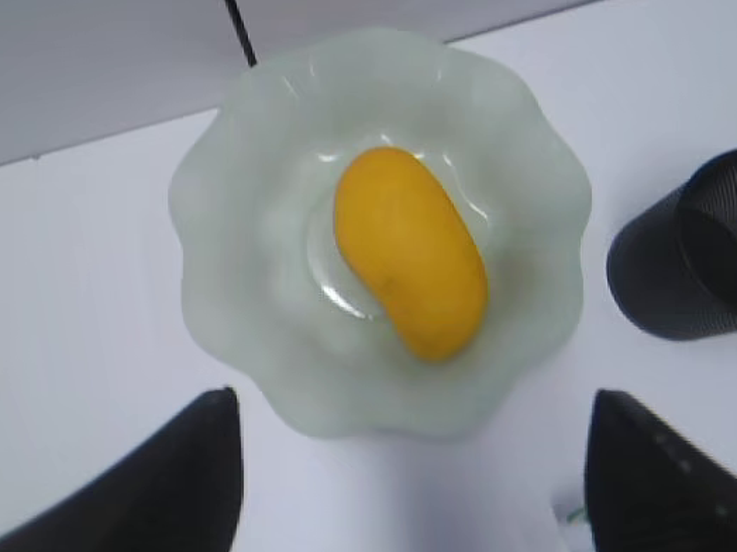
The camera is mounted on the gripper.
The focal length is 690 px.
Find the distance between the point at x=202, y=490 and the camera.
10.2 cm.
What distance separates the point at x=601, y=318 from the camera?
38.9 cm.
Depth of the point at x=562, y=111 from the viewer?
41.0 cm.
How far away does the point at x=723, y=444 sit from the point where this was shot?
37.7 cm.
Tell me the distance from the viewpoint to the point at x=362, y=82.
36.6 cm.
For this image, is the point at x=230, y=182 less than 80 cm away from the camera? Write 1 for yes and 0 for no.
1
